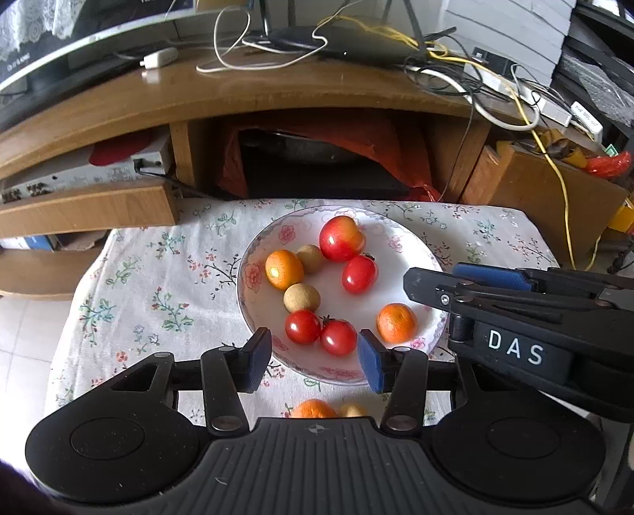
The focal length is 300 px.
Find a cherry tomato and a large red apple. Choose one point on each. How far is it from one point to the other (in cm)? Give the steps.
Cherry tomato: pixel (359, 274), depth ≈ 25.5 cm
Large red apple: pixel (342, 239), depth ≈ 26.4 cm
Gap across the image ≈ 3.5 cm
Depth gap = 26.4 − 25.5 = 0.9 cm
Distance = √(gap across the image² + depth gap²) = √(3.5² + 0.9²) = 3.6 cm
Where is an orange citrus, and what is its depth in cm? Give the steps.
Position in the image: (284, 269)
Opposite edges: (274, 251), (292, 285)
Size in the image = √((292 − 274)² + (285 − 251)²) = 38 px
Physical size ≈ 3.3 cm
Distance = focal length × physical size / size in the image = 300 × 3.3 / 38 = 26.1 cm
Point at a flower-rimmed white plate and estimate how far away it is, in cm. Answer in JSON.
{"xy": [412, 254], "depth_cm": 28.3}
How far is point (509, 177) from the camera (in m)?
0.34
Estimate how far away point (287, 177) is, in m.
0.41
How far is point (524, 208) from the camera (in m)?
0.38
